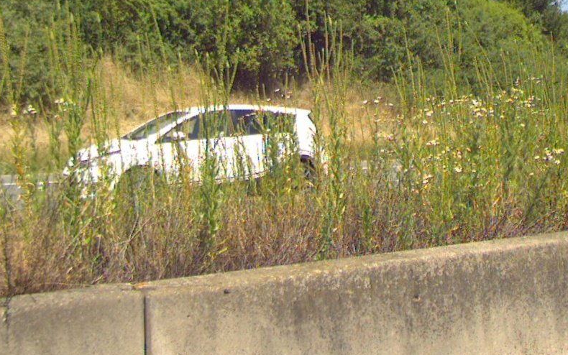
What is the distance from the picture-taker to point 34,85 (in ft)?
78.2

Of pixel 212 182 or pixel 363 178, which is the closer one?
pixel 363 178

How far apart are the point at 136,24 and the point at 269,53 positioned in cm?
533

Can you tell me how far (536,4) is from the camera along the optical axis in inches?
1571

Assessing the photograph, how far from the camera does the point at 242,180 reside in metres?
3.75

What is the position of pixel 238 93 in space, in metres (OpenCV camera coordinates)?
(-1.81, -3.25, 28.11)

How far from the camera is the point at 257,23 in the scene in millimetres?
28188

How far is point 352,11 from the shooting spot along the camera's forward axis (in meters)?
31.7

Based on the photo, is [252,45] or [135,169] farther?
[252,45]

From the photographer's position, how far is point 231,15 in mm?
27596

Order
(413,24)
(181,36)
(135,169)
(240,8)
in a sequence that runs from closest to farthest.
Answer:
(135,169)
(240,8)
(181,36)
(413,24)

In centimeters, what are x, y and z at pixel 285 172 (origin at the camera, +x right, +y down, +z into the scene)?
(1, -3, 383)

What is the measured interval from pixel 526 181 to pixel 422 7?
104ft

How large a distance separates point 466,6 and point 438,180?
34.7 meters

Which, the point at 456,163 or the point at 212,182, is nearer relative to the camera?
the point at 456,163

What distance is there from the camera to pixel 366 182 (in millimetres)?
3747

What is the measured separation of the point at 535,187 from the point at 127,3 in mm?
26524

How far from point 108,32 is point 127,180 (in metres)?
25.3

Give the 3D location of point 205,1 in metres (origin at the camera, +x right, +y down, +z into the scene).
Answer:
(-3.28, -7.06, 29.00)

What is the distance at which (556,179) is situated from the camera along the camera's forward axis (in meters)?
3.82

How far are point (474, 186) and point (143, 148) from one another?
1758 millimetres

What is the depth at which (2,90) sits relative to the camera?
10.2ft

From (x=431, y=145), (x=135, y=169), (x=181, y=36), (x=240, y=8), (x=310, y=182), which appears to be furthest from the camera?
(x=181, y=36)
